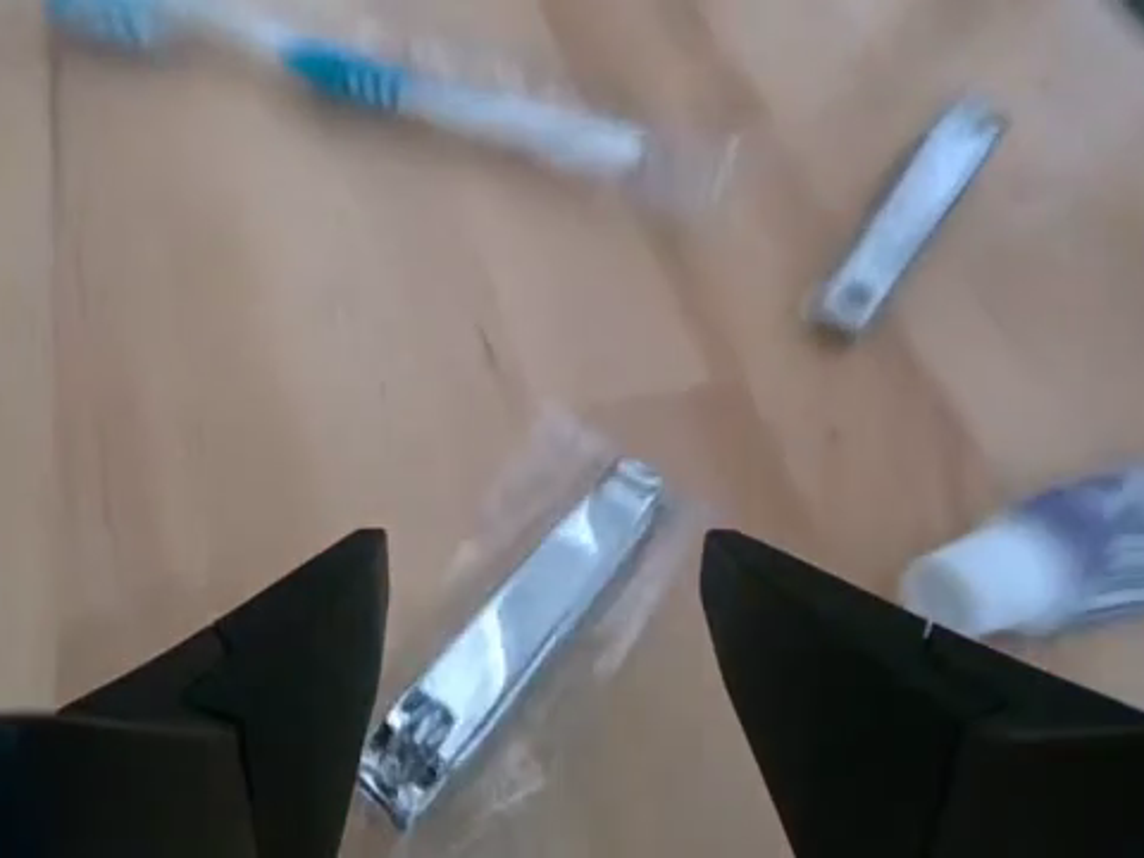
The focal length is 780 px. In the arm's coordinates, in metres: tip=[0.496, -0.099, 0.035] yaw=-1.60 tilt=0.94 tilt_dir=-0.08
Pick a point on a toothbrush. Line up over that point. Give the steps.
Toothbrush: at (587, 144)
Where the gripper would land: (534, 623)
Offset right in the image ≈ 0.018 m
Offset up in the image ≈ 0.126 m
Image right, in the arm's axes = (cos(yaw), sin(yaw)) = (cos(-1.60), sin(-1.60)) = (-0.029, -1.000)
Image up, in the arm's axes = (-sin(yaw), cos(yaw)) = (1.000, -0.029)
Move = offset right * image right + offset up * image up = 0.018 * (-0.029, -1.000) + 0.126 * (1.000, -0.029) = (0.125, -0.022) m
Target = tip + move = (0.496, -0.099) + (0.125, -0.022) = (0.621, -0.121) m
Distance to move = sqrt(0.125^2 + (-0.022)^2) = 0.127 m
Already lined up (within 0.02 m)? 0.127 >= 0.02, so no
